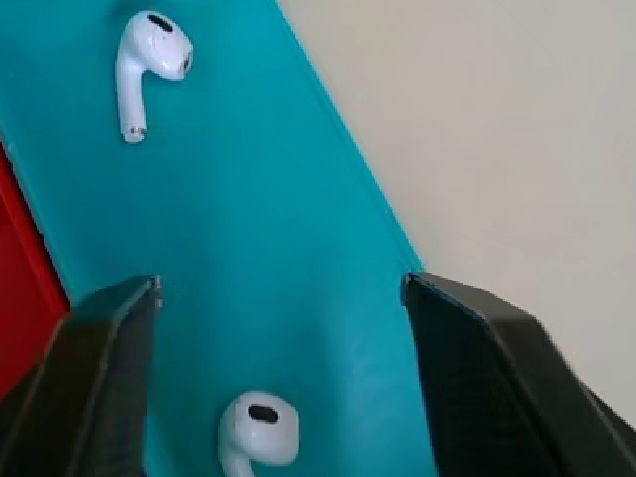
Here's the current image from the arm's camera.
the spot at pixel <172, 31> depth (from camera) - 166 mm.
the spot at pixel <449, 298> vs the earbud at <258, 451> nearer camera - The spot at pixel <449, 298>.
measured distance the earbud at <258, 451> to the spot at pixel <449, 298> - 80 mm.
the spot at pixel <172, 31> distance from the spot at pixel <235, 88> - 24 mm.
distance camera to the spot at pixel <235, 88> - 179 mm.
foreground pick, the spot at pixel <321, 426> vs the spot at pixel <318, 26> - The spot at pixel <321, 426>.
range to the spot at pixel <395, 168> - 186 mm.
